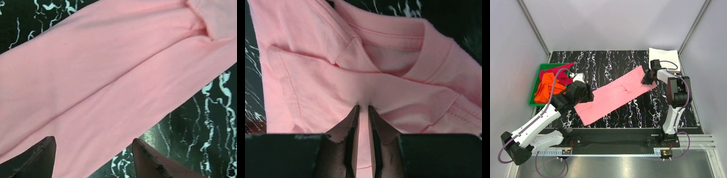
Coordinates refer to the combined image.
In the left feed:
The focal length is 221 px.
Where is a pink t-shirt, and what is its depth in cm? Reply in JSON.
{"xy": [101, 63], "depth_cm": 32.9}
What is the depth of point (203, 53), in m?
0.366
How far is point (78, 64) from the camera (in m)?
0.320
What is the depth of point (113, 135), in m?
0.341
